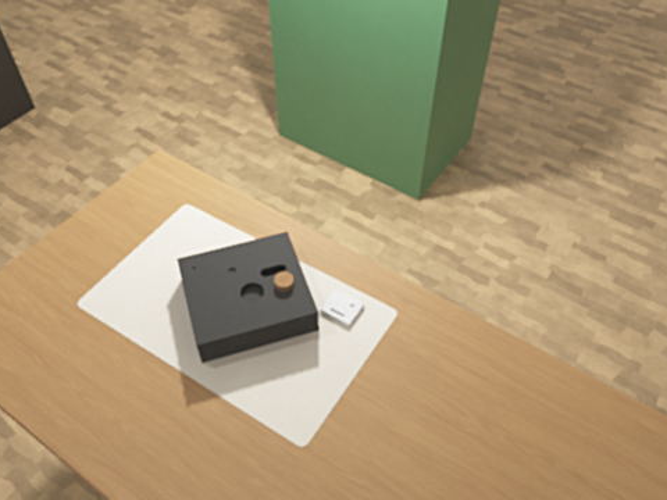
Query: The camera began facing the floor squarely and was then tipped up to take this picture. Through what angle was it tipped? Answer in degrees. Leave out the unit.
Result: 40
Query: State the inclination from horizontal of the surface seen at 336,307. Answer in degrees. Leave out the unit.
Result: 3
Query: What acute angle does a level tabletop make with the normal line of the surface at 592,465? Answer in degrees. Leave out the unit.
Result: 90
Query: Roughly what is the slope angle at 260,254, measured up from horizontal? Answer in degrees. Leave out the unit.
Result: 0
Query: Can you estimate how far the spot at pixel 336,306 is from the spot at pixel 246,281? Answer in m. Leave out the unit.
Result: 0.169
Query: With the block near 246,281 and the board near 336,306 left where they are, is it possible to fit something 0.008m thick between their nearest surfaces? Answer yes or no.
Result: Yes
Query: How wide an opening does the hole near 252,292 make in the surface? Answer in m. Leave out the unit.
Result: 0.042
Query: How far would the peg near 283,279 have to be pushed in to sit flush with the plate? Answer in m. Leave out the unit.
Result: 0.014
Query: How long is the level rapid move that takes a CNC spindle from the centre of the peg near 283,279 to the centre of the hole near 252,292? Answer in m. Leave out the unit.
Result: 0.058
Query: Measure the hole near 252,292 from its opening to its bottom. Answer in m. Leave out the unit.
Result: 0.012
